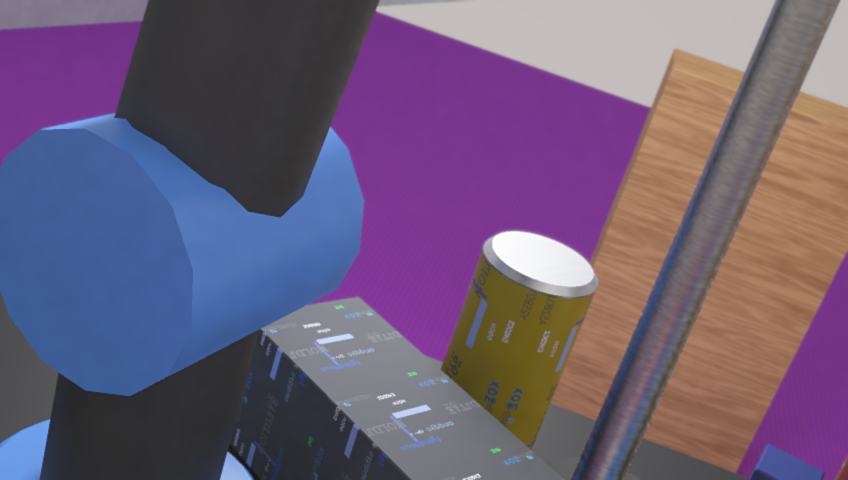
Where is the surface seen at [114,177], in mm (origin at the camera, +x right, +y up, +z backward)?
(-103, 21, -379)

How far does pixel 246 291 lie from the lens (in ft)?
1.320

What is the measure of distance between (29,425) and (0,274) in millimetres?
177

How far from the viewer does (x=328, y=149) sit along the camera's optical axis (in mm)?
448

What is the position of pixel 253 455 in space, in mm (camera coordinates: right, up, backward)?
(-88, -111, -588)

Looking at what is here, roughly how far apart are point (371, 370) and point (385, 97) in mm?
3511

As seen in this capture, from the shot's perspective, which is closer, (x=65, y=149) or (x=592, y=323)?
(x=65, y=149)

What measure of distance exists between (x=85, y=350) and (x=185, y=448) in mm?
64

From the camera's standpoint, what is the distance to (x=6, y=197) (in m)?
0.408

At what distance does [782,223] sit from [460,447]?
1.825m

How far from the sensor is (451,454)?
52.5 centimetres

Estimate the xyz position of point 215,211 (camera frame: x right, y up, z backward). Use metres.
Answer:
(-0.070, 0.010, -0.386)

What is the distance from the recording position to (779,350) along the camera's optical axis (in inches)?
91.25

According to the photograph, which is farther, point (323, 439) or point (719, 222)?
point (323, 439)

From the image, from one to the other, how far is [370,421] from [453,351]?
121mm

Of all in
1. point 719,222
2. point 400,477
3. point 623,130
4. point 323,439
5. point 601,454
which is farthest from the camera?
point 623,130

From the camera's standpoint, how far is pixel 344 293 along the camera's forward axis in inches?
105.96

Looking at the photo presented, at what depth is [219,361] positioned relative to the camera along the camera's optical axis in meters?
0.436

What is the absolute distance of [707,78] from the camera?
85.15 inches

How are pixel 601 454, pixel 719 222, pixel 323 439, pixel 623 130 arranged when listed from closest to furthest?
pixel 719 222 < pixel 601 454 < pixel 323 439 < pixel 623 130

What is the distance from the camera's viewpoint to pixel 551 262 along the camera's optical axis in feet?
2.049

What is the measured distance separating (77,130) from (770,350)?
83.53 inches
